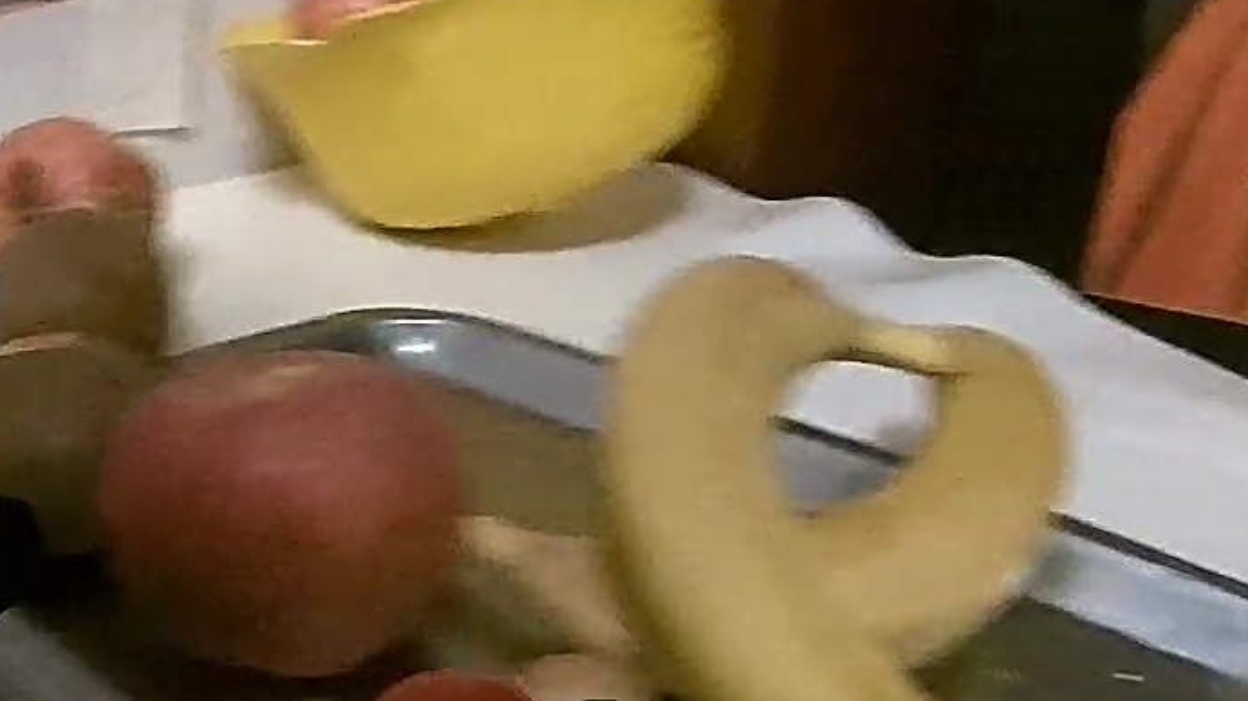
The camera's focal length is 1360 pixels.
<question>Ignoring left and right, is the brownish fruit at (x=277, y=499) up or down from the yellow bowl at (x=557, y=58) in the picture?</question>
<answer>Down</answer>
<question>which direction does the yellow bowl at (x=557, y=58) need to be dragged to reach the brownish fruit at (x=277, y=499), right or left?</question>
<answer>Left</answer>
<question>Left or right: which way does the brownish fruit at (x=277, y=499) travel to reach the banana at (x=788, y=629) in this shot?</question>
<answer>Right</answer>
